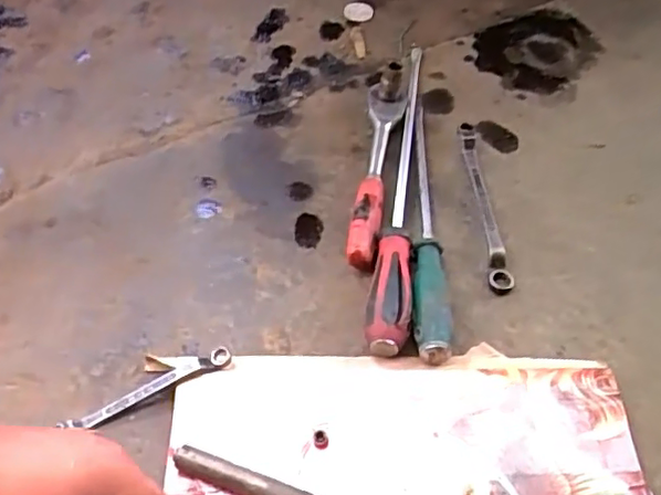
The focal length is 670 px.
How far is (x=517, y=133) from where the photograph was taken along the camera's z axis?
2.295 ft

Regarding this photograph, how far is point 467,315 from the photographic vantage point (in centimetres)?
55.2

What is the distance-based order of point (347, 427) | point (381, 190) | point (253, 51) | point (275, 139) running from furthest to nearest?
1. point (253, 51)
2. point (275, 139)
3. point (381, 190)
4. point (347, 427)

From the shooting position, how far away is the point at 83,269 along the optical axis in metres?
0.596

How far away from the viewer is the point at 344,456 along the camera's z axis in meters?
0.478

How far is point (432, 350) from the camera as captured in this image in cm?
50.9

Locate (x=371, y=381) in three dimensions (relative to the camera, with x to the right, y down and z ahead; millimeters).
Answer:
(32, 104, 515)

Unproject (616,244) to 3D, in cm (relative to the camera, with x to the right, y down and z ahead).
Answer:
(25.9, -0.3, 60.4)

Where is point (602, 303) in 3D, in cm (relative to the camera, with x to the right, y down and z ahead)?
(23.1, 4.7, 56.5)

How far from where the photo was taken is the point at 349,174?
0.670 meters

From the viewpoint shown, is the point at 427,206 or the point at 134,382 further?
the point at 427,206

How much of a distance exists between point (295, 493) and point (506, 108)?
1.551 feet

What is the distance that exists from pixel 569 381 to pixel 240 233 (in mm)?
312

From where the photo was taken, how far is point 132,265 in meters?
0.594

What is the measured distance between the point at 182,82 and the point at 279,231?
0.959 ft

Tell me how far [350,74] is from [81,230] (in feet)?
1.183

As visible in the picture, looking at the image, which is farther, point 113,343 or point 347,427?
point 113,343

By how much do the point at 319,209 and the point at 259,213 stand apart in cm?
5.8

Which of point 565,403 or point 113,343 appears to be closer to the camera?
point 565,403

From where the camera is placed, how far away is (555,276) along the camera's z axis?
1.912 ft

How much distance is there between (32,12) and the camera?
862mm

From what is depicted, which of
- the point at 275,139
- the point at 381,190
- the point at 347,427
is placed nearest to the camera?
the point at 347,427

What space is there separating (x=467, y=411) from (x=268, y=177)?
0.302 m
